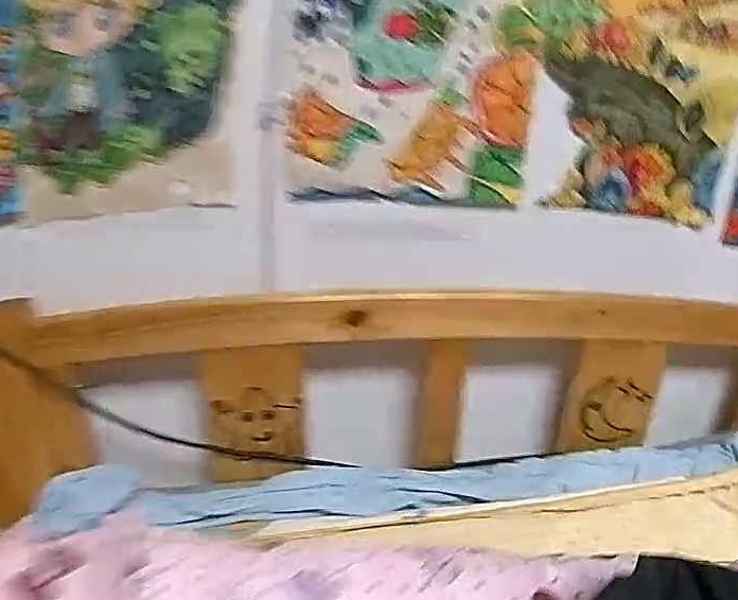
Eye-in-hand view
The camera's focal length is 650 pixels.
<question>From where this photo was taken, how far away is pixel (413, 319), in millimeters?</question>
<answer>717</answer>
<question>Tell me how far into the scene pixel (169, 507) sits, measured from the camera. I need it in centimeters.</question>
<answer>66.6</answer>
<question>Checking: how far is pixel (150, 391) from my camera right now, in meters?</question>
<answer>0.744</answer>
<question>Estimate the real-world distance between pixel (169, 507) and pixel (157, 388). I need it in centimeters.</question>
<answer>14.4</answer>
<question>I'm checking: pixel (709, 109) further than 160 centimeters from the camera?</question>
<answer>No.</answer>
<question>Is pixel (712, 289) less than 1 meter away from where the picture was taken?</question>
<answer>Yes.</answer>
